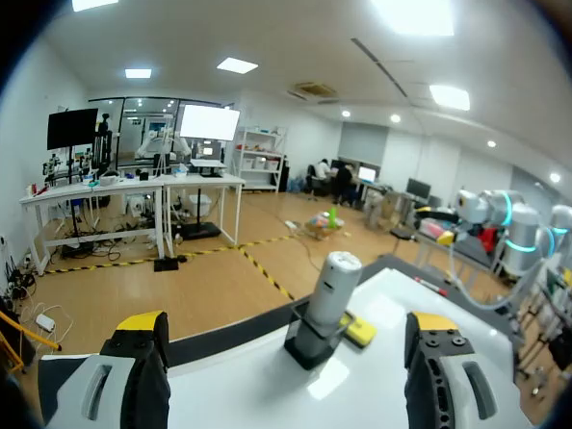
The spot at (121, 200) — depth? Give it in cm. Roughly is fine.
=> around 253 cm
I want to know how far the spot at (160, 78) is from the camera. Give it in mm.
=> around 3196 mm
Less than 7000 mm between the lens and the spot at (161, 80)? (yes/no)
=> yes
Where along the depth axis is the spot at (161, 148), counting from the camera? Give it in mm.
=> around 2271 mm
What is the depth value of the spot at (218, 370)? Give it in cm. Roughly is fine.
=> around 23 cm
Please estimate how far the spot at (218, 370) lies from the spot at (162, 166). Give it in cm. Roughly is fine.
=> around 274 cm
